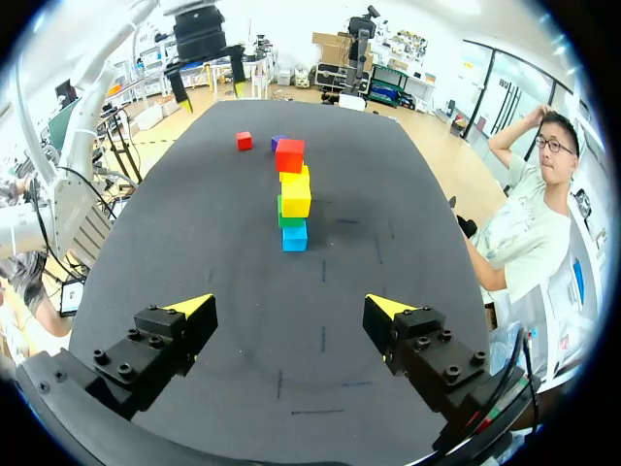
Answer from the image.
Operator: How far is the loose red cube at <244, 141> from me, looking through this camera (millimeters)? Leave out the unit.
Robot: 402
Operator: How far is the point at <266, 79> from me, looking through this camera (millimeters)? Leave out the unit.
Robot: 2177
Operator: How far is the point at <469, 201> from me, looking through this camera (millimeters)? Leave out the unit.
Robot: 1535
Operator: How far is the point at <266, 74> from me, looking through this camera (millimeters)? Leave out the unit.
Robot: 2139
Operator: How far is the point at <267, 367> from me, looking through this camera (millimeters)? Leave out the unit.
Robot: 181
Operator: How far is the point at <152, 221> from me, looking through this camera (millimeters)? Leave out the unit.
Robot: 286
